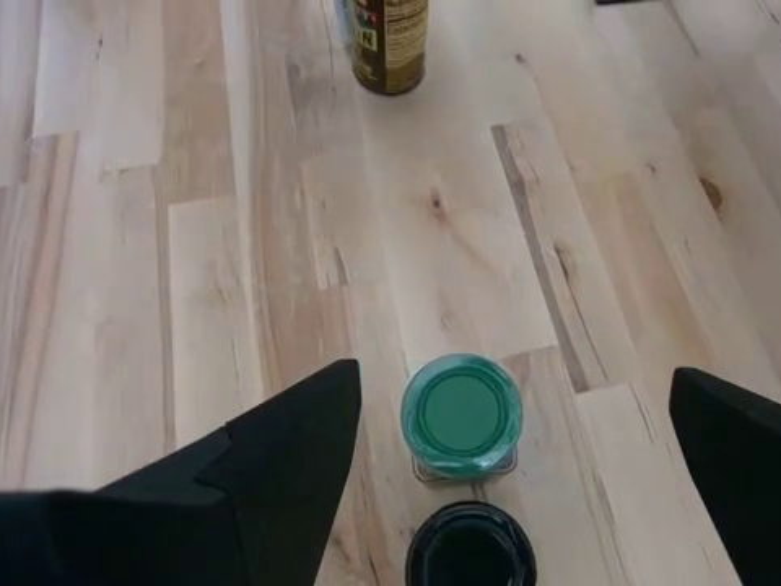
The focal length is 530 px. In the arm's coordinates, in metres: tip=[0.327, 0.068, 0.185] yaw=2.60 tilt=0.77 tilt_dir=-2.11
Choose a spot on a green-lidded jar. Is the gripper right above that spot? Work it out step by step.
Green-lidded jar: pixel (461, 411)
Where the gripper would land: (500, 446)
Error right in the image ~ -0.014 m
Error up in the image ~ 0.012 m
Image right, in the arm's axes = (cos(yaw), sin(yaw)) = (cos(2.60), sin(2.60)) = (-0.857, 0.516)
Image up, in the arm's axes = (-sin(yaw), cos(yaw)) = (-0.516, -0.857)
Move = error right * image right + error up * image up = -0.014 * (-0.857, 0.516) + 0.012 * (-0.516, -0.857) = (0.006, -0.018) m
New position = tip + move = (0.327, 0.068) + (0.006, -0.018) = (0.333, 0.050) m
Distance to move = sqrt(0.006**2 + (-0.018)**2) = 0.019 m
Lined up (within 0.02 m)? 0.019 < 0.02, so yes
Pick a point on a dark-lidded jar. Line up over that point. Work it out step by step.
Dark-lidded jar: pixel (471, 551)
Where the gripper would land: (500, 446)
Error right in the image ~ -0.011 m
Error up in the image ~ -0.034 m
Image right, in the arm's axes = (cos(yaw), sin(yaw)) = (cos(2.60), sin(2.60)) = (-0.857, 0.516)
Image up, in the arm's axes = (-sin(yaw), cos(yaw)) = (-0.516, -0.857)
Move = error right * image right + error up * image up = -0.011 * (-0.857, 0.516) + (-0.034) * (-0.516, -0.857) = (0.027, 0.023) m
New position = tip + move = (0.327, 0.068) + (0.027, 0.023) = (0.354, 0.091) m
Distance to move = sqrt(0.027**2 + 0.023**2) = 0.035 m
Lined up already (within 0.02 m)? 0.035 >= 0.02, so no
